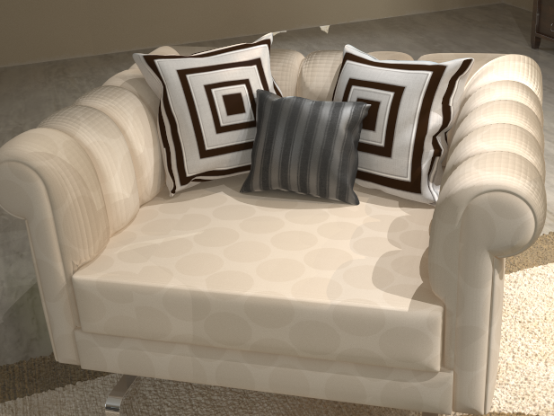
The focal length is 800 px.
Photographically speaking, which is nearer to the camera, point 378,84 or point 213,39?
point 378,84

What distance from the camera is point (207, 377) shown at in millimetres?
1288

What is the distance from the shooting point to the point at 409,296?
1.15m

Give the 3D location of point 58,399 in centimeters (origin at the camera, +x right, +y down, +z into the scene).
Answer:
(-41, 36, 152)

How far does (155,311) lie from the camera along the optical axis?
125cm

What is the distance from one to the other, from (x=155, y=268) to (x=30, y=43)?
2.84 m

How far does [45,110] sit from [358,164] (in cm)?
204

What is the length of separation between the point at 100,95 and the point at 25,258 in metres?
0.79

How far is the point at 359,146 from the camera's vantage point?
1.43 meters

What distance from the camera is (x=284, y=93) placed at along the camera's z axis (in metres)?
1.60

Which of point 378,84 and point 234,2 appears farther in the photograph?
point 234,2

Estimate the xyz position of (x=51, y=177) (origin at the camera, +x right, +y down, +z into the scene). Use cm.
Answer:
(-34, -5, 122)

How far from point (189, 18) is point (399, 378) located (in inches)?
123

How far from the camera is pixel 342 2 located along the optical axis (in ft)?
13.8

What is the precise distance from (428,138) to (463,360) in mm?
418

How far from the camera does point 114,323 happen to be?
1.29 m

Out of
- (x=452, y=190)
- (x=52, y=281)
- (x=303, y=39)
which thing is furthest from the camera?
(x=303, y=39)

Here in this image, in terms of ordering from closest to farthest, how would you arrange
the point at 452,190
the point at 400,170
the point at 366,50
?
the point at 452,190 → the point at 400,170 → the point at 366,50

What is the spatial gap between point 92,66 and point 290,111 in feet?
8.31

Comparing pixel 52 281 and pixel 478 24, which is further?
pixel 478 24

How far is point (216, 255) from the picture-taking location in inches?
50.7

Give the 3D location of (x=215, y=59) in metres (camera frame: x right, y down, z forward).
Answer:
(-0.12, -0.28, 1.49)

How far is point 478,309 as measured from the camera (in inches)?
43.5
